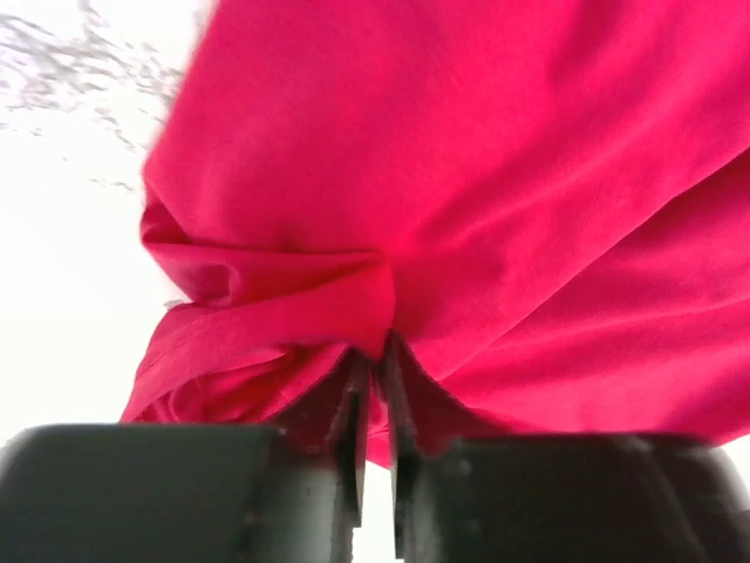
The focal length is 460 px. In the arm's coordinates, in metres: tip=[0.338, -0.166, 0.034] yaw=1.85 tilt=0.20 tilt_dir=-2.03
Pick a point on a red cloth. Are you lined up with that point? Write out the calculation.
Red cloth: pixel (506, 182)
Spot straight below the gripper: (383, 310)
Offset right in the image ≈ 0.033 m
Offset up in the image ≈ 0.056 m
Image right, in the arm's axes = (cos(yaw), sin(yaw)) = (cos(1.85), sin(1.85)) = (-0.276, 0.961)
Image up, in the arm's axes = (-sin(yaw), cos(yaw)) = (-0.961, -0.276)
Move = offset right * image right + offset up * image up = 0.033 * (-0.276, 0.961) + 0.056 * (-0.961, -0.276) = (-0.063, 0.016) m
New position = tip + move = (0.338, -0.166) + (-0.063, 0.016) = (0.275, -0.150) m
Distance to move = sqrt((-0.063)^2 + 0.016^2) = 0.065 m
Lined up (within 0.02 m)? 0.065 >= 0.02, so no
